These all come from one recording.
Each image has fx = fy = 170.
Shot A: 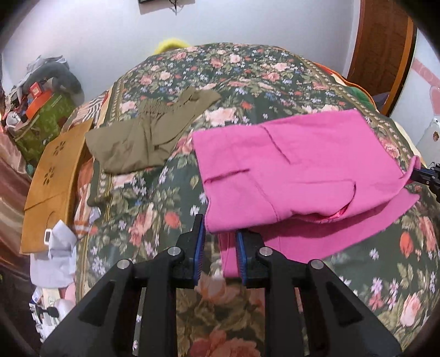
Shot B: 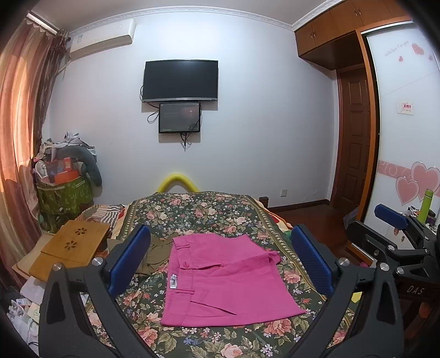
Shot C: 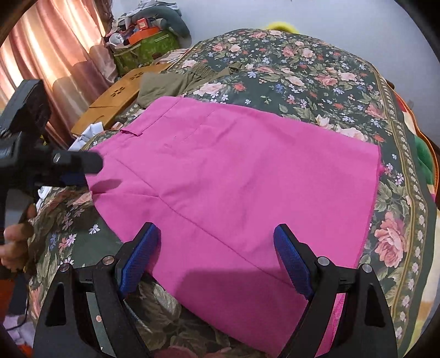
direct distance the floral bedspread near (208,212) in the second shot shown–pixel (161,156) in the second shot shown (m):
0.97
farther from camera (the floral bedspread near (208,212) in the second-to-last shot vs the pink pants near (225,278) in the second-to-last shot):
floral bedspread
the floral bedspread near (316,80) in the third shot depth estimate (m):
0.30
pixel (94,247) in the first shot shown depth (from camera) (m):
0.19
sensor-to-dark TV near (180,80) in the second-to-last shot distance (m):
1.39
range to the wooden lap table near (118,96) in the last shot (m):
0.58
